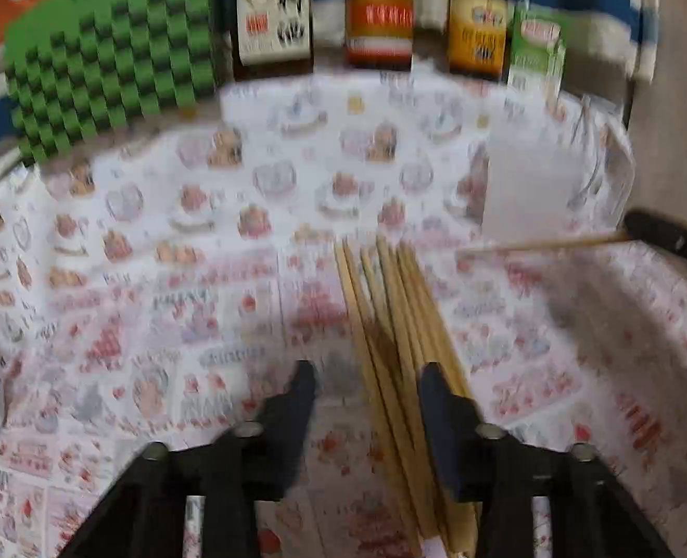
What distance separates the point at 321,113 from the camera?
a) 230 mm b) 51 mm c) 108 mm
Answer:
a
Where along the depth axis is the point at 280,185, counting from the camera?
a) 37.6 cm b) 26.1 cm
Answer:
b
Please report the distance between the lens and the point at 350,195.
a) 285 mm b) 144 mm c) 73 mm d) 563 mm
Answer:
a
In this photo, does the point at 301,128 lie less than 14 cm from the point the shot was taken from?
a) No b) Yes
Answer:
a
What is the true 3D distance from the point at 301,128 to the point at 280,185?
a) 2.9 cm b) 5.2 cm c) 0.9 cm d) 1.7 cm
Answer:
b
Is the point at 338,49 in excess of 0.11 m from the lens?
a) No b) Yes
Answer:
b
